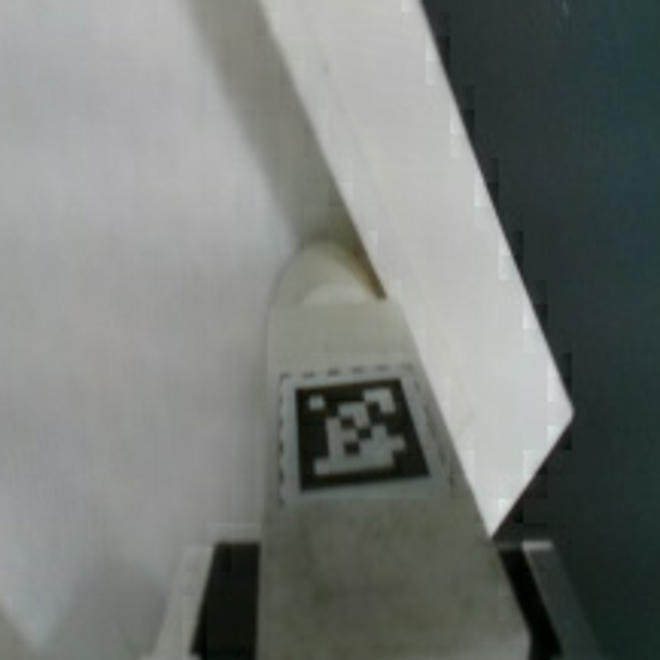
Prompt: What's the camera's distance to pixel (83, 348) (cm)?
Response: Approximately 13.7 cm.

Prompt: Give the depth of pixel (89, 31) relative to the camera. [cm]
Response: Roughly 12.3 cm.

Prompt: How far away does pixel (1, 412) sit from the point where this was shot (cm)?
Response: Somewhere near 13.8 cm.

